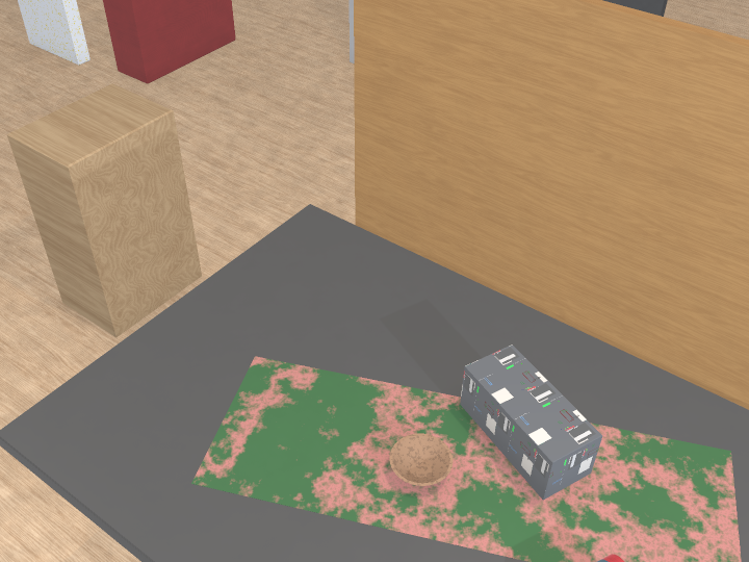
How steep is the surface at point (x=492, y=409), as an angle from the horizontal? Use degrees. 90
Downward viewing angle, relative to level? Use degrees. 42
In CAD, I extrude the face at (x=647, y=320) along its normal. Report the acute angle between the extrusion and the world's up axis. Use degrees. 90
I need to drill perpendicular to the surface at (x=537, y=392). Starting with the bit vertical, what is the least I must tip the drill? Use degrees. 0
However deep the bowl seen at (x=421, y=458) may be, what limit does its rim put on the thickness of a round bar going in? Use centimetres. 7.4
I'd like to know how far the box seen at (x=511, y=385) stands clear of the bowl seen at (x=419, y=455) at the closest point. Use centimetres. 6.7
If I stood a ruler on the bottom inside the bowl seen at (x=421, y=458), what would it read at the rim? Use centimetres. 1.9
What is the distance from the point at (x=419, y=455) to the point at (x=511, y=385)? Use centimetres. 15.1
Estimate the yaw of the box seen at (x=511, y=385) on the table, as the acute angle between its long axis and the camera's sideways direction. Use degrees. 59
